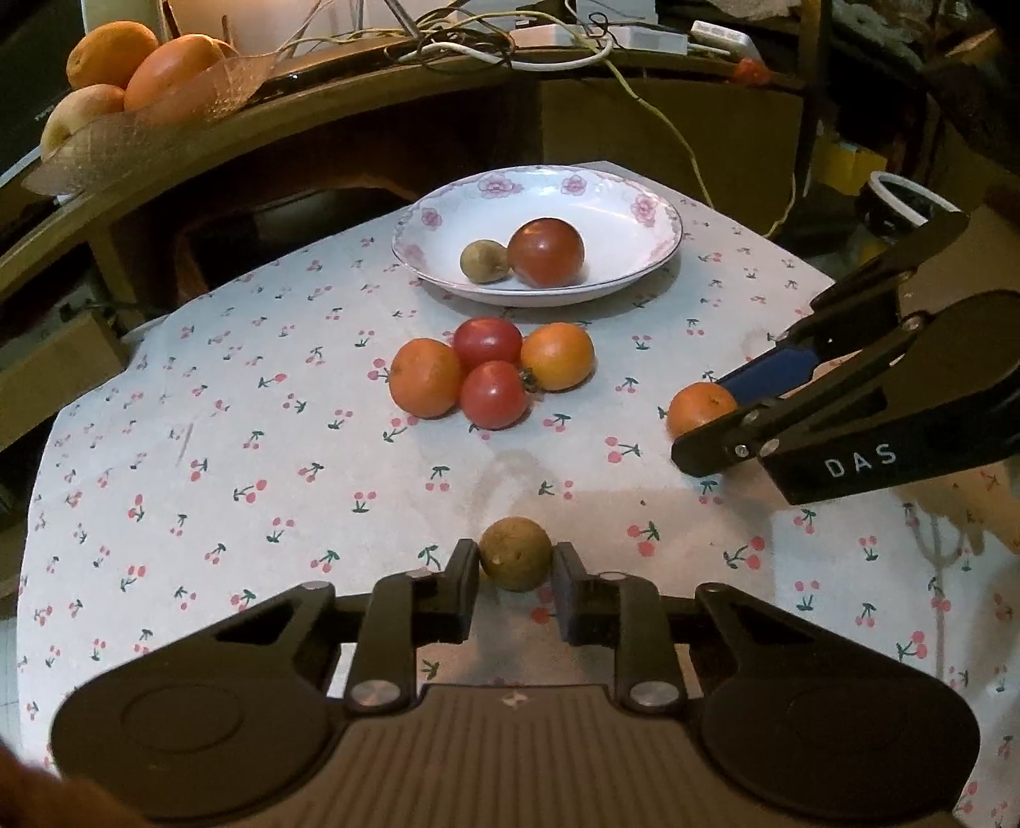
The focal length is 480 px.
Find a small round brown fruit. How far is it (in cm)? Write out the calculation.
Pixel: (515, 553)
Endpoints: (515, 516), (515, 592)
Span in pixels = 592 - 516 = 76 px
Actual span: about 2.4 cm
Distance = focal length * actual span / span in pixels = 480 * 2.4 / 76 = 15.2 cm
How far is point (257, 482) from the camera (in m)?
0.20
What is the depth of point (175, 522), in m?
0.19
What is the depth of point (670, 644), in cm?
7.3
